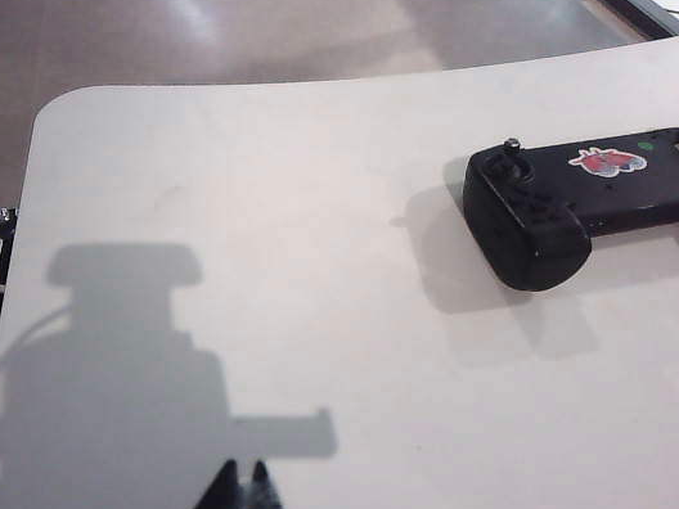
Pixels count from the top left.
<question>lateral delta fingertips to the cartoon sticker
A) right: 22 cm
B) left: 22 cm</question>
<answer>A</answer>
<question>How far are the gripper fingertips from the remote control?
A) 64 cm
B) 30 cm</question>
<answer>B</answer>
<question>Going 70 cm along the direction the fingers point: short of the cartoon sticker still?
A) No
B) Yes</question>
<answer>A</answer>
